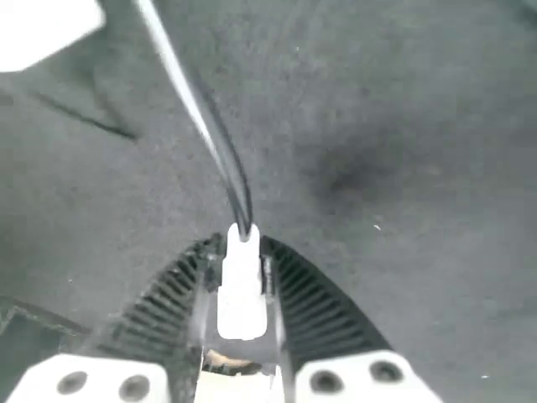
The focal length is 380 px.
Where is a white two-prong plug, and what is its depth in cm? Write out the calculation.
Pixel: (241, 289)
Edges: (221, 282), (261, 282)
Span in pixels = 261 − 221 = 40 px
Actual span ≈ 1.2 cm
Distance from the camera = focal length × actual span / span in pixels = 380 × 1.2 / 40 = 11.4 cm
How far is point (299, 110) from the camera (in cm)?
13.6
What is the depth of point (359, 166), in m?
0.150
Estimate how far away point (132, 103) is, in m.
0.139
